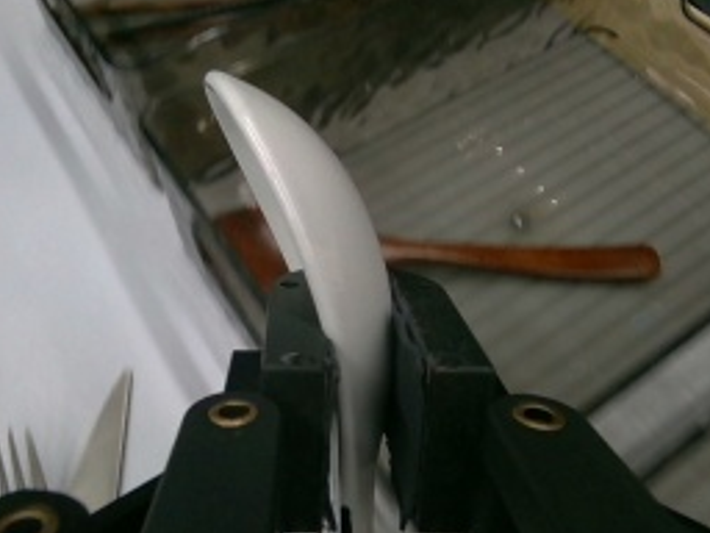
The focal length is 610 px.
Input: From where the camera is, is the white spoon at column 314, row 217 the more distant one compared to the brown wooden spoon at column 520, row 262? Return a boolean.
Output: False
Input: From where the camera is, is the point at column 589, row 220 the more distant one compared to the point at column 120, row 440? Return a boolean.
Output: True
Input: From where the camera is, is the point at column 339, row 284 the more distant one compared to the point at column 42, row 131? Return a boolean.
Output: False
Input: From where the camera is, is the point at column 647, row 148 the more distant one compared to the point at column 547, row 315? Return a boolean.
Output: True
Input: How far is the point at column 123, row 206 from where the picture was taken?
Output: 26.3 cm
Input: Can you measure the white spoon at column 314, row 217 to the brown wooden spoon at column 520, row 262?
Output: 17.7 cm
Input: Give an estimate of the distance between the point at column 42, row 131 and the point at column 589, row 220.
Output: 25.9 cm
